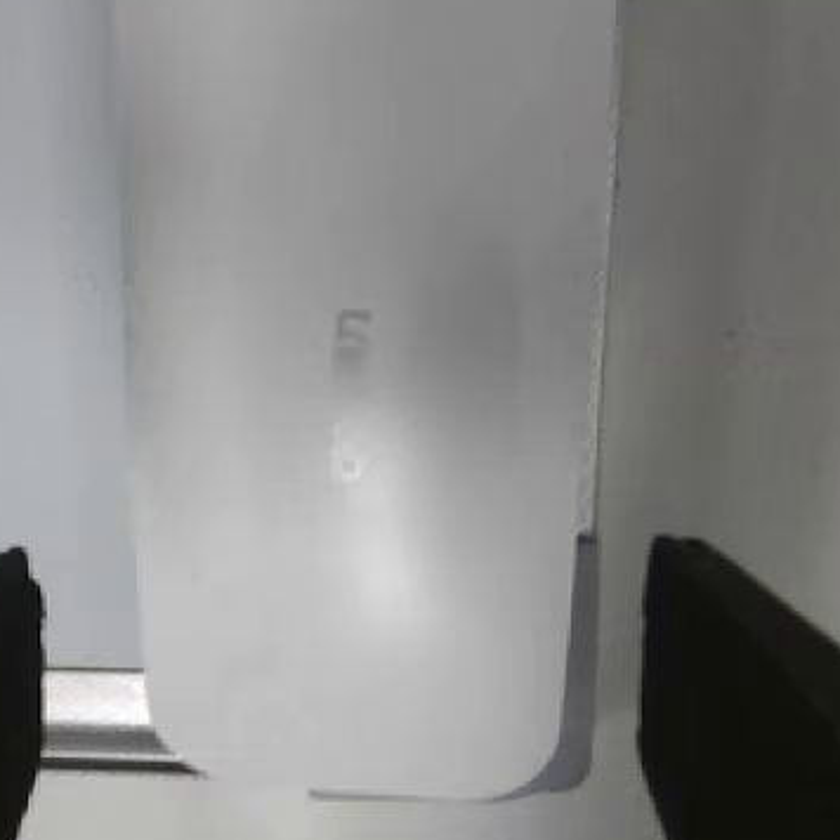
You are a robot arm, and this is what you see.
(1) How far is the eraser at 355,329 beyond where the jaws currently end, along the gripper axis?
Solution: The axial distance from the jaws to the eraser at 355,329 is 3.9 centimetres.
